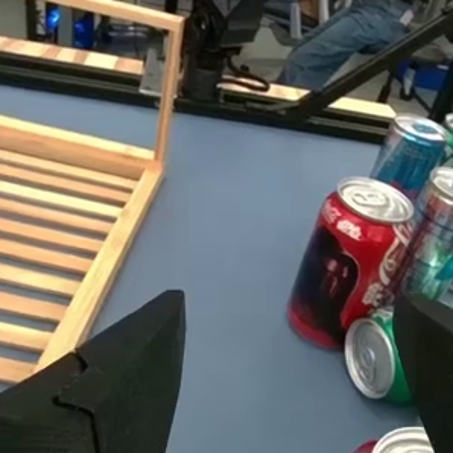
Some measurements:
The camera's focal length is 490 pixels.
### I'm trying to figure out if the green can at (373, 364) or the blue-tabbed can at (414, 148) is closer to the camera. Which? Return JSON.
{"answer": "green can"}

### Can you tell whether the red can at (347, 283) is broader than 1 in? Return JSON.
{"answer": true}

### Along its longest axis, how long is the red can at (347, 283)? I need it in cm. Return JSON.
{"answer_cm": 13.1}

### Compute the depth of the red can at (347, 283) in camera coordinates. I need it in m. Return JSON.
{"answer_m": 0.344}

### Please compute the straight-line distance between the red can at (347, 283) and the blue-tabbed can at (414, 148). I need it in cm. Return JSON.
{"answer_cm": 14.8}

